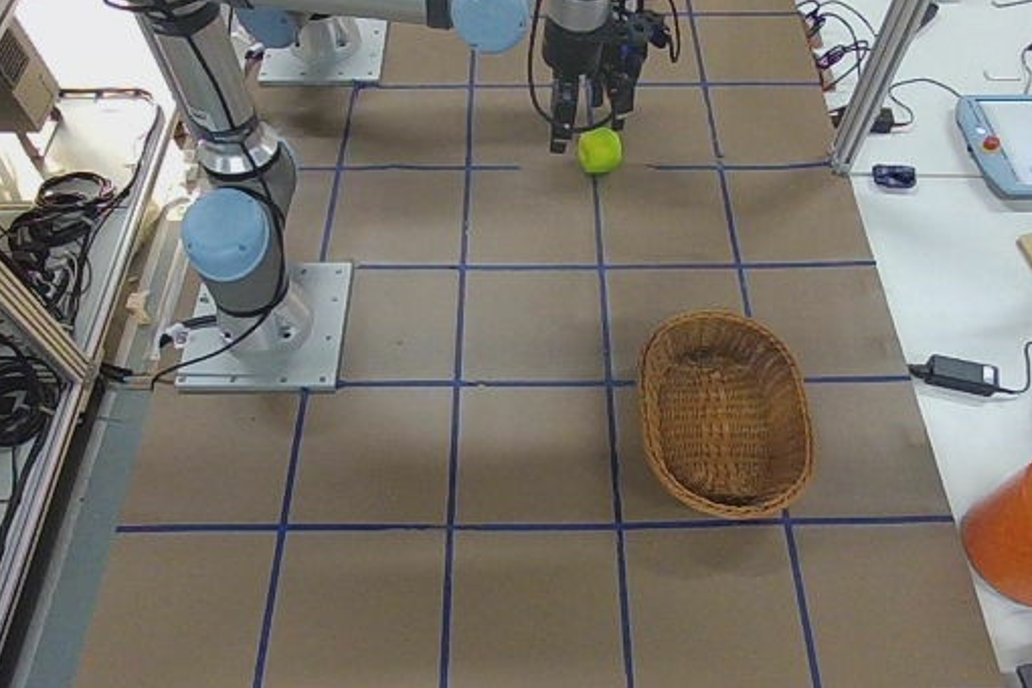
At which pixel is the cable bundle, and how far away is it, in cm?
(9, 403), 198.8 cm
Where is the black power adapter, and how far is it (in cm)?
(937, 369), 126.1 cm
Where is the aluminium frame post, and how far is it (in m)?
(909, 11), 1.133 m
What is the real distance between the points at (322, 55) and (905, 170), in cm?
121.3
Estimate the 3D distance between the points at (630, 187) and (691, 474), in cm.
60.7
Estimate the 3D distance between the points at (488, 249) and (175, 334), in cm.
54.0
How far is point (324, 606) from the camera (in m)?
1.009
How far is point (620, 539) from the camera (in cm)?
105.5
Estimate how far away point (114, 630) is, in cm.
99.5
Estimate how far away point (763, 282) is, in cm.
127.9
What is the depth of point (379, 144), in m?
1.457
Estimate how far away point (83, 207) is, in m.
2.251
